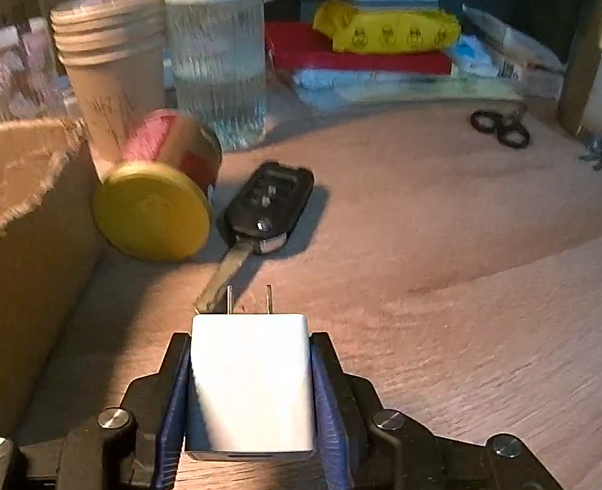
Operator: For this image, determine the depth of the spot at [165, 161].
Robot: 16.6 centimetres
